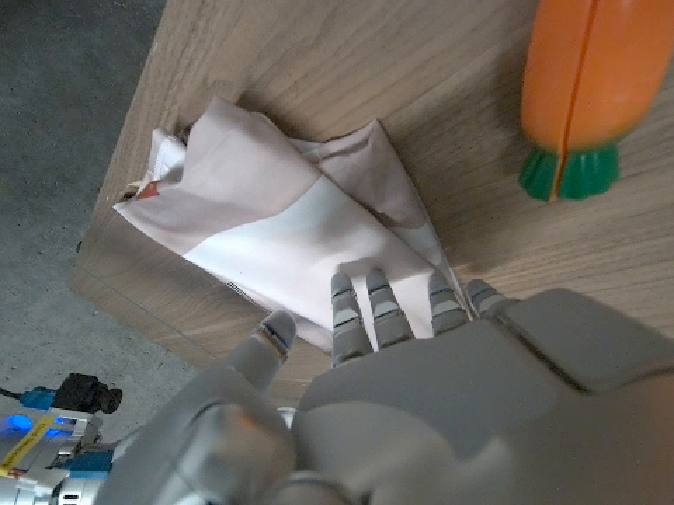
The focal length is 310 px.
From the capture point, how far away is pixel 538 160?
0.395 ft

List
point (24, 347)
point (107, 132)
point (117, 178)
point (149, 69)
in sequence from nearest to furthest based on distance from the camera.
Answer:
1. point (149, 69)
2. point (117, 178)
3. point (24, 347)
4. point (107, 132)

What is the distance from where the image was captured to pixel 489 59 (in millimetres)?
129

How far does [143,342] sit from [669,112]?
0.97 metres

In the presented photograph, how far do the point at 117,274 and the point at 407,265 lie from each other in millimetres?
523

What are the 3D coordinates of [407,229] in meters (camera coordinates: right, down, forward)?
(0.042, -0.012, 0.182)

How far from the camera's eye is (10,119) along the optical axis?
2.487 feet

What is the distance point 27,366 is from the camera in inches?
27.06

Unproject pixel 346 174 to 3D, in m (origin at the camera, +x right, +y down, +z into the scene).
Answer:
(0.006, -0.040, 0.177)

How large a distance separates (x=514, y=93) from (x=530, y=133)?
30mm

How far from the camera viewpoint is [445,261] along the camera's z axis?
0.20m

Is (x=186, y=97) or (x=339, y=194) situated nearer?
(x=339, y=194)

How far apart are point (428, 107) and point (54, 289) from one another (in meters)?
0.91

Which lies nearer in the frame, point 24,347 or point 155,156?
point 155,156

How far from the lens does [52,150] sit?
2.579 feet

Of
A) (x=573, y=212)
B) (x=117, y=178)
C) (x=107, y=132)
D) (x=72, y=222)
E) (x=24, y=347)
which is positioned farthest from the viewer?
(x=107, y=132)

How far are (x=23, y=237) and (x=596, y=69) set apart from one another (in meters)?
1.00

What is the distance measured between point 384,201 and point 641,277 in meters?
0.15

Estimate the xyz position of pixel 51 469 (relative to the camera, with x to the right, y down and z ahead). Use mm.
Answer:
(-185, 130, 207)

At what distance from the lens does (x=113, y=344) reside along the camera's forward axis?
781mm

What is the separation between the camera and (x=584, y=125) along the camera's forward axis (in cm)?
10.0

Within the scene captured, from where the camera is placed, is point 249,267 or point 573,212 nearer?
point 573,212

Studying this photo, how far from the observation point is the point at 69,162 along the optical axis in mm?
800
